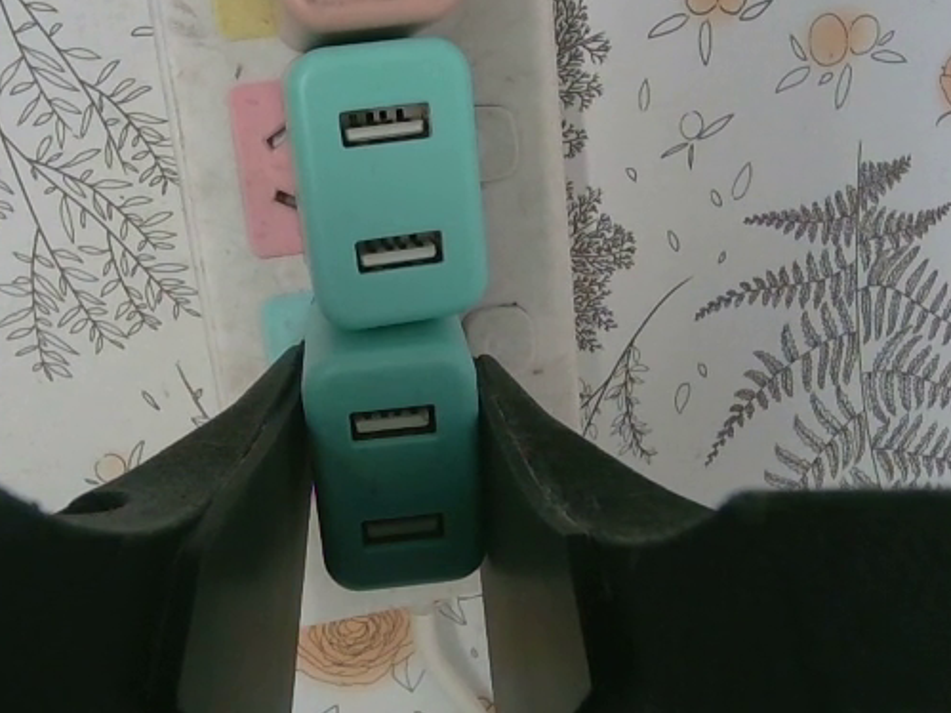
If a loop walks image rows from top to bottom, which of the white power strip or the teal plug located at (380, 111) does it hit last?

the white power strip

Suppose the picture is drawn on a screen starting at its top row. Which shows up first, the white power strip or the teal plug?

the teal plug

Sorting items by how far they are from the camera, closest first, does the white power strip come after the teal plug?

yes

